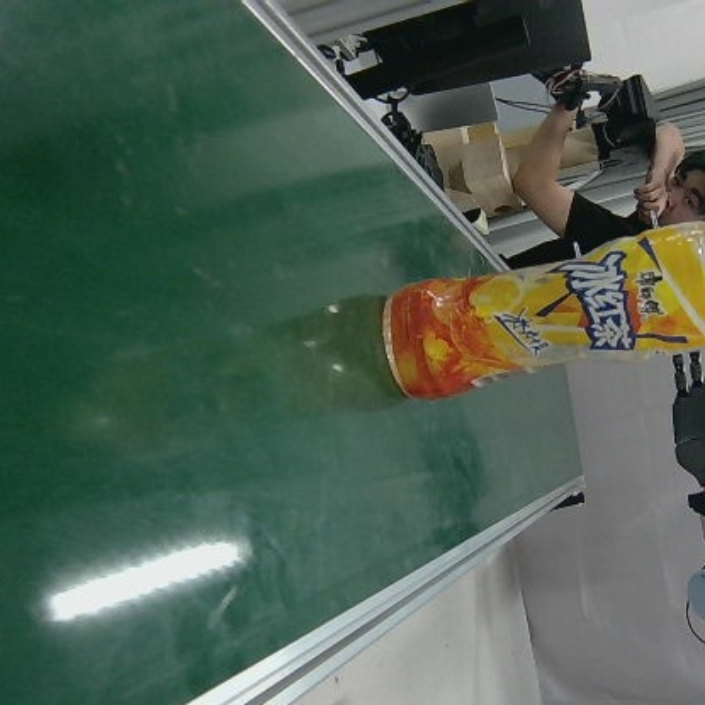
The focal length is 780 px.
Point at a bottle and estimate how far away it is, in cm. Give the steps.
Pixel: (673, 289)
Opposite edges: (587, 255), (607, 358)
Size in pixels = √((607 - 587)² + (358 - 255)²) = 105 px
True size ≈ 5.6 cm
Depth = focal length × true size / size in pixels = 780 × 5.6 / 105 = 41.6 cm
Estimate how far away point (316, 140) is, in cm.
37.6
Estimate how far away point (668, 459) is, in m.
1.606
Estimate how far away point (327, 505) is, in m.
0.314
